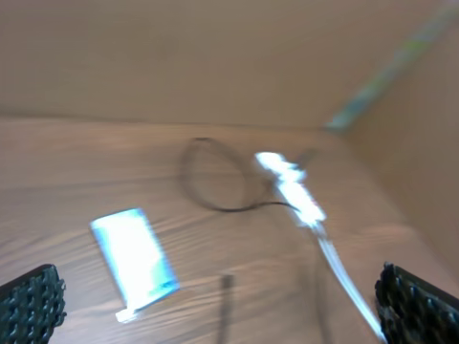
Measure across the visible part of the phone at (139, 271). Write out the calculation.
Physical size ≈ 15.9 cm
Edge pixels: (121, 211), (149, 304)
Apparent size = √((149 − 121)² + (304 − 211)²) = 97 px
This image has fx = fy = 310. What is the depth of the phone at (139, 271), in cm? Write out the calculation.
Depth = focal length × physical size ÷ apparent size = 310 × 15.9 ÷ 97 = 50.8 cm
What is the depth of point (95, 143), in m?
0.610
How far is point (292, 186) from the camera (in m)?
0.745
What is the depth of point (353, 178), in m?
0.949
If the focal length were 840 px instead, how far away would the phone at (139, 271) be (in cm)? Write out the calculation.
Depth = focal length × physical size ÷ apparent size = 840 × 15.9 ÷ 97 = 137.7 cm
